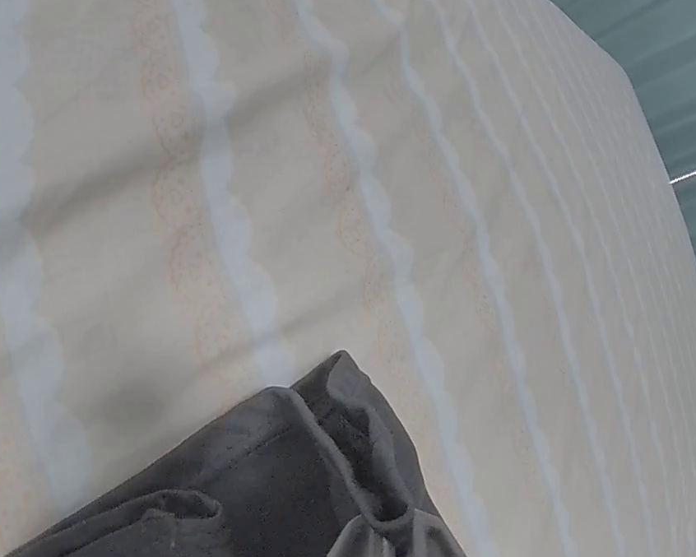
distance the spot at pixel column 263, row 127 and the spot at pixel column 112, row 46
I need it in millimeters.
72 mm.
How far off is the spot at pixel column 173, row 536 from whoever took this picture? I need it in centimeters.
10.7 cm.
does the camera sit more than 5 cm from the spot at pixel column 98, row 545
Yes.
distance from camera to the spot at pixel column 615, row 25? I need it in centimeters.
117.1 cm.
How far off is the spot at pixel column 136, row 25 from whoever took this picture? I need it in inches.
6.3 in.
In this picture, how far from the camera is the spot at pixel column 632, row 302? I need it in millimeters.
427 mm.
